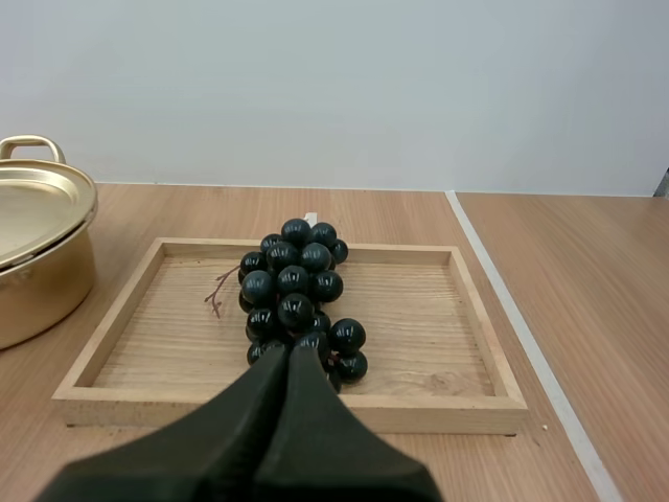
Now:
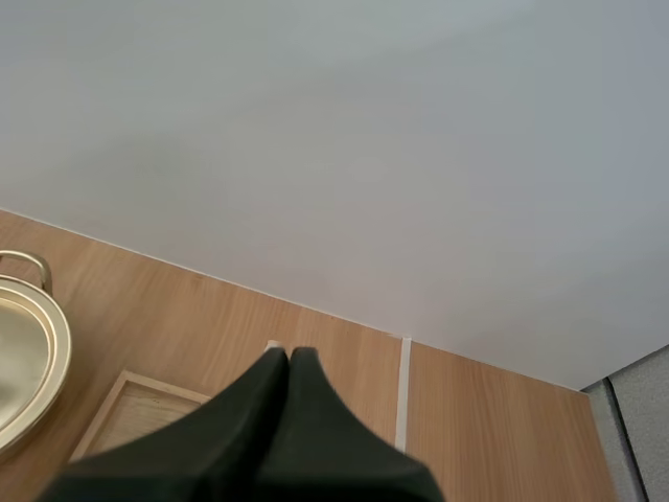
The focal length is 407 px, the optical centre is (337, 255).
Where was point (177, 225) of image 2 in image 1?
[183, 122]
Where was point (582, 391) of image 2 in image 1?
[656, 196]
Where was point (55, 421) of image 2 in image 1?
[94, 298]
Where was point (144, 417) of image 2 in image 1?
[190, 274]
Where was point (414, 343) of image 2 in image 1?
[458, 193]
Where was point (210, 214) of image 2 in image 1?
[213, 91]
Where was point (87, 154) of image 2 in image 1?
[82, 58]
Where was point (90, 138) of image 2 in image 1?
[81, 34]
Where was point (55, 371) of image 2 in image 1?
[82, 205]
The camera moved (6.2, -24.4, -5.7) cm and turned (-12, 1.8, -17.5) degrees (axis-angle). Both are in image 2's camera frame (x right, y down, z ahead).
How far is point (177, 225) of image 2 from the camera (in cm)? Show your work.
Same point in image 1: (183, 122)
Lens distortion: small
With the camera's turn undone = (183, 122) rotated by (12, -1.8, 17.5) degrees = (217, -31)
Shift in y = -31 - 225 = -256 px
Pixels from centre = -31 - 255 = -286 px
Depth = (focal length * move down - pixels from centre * move ahead) / shift = (407 * (-24.4) - (-286) * (-5.7)) / (-256) = (-9930.8 - 1630.2) / (-256) = -11561 / (-256) = 45.2 cm
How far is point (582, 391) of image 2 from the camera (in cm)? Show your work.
Same point in image 1: (656, 196)
Lens distortion: small
With the camera's turn undone = (656, 196) rotated by (12, -1.8, 17.5) degrees = (660, 209)
Shift in y = 209 - 391 = -182 px
Pixels from centre = 209 - 255 = -46 px
Depth = (focal length * move down - pixels from centre * move ahead) / shift = (407 * (-24.4) - (-46) * (-5.7)) / (-182) = (-9930.8 - 262.2) / (-182) = -10193 / (-182) = 56.0 cm
